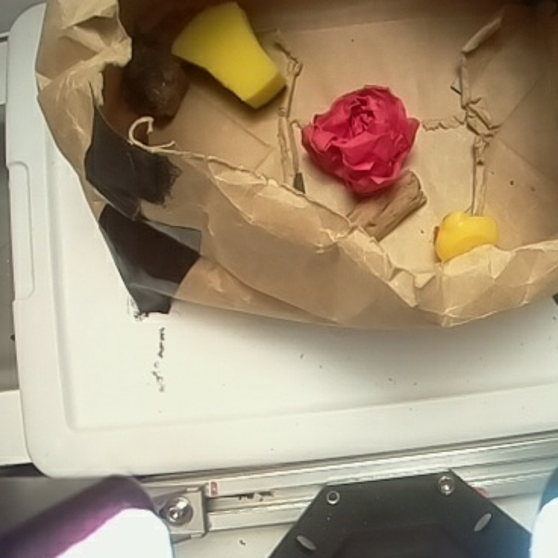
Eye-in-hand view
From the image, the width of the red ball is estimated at 2.1 in.
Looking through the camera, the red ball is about 9.7 in away.
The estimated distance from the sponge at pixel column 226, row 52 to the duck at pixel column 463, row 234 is 6.3 in.
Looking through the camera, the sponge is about 10.4 in away.
